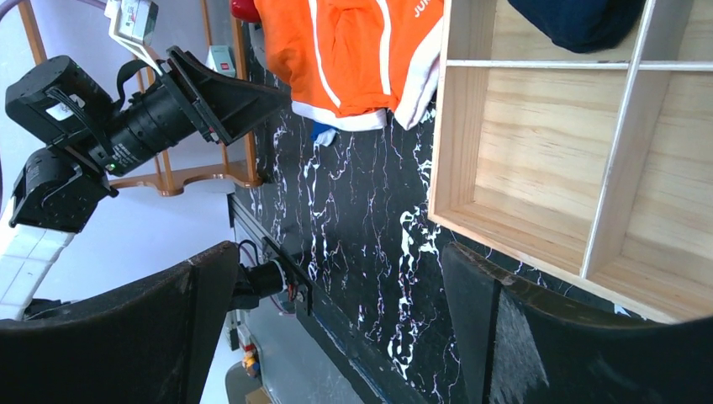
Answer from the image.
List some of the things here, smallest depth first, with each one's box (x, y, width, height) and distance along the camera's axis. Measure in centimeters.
- dark blue cloth: [509, 0, 136, 53], 18.0 cm
- wooden compartment box: [429, 0, 284, 322], 22.2 cm
- orange hoodie: [255, 0, 188, 131], 35.6 cm
- blue cloth: [310, 121, 27, 25], 46.5 cm
- wooden rack: [18, 0, 244, 197], 63.1 cm

